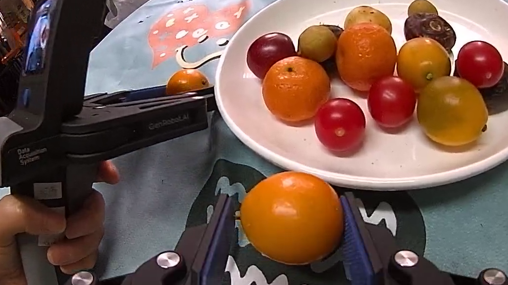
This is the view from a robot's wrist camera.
camera range to the white plate at (401, 160) (centimeters) = 16.4
the red tomato at (390, 100) z distance from camera (centimeters) = 16.5
the red tomato at (390, 100)_width (centimeters) = 3.0
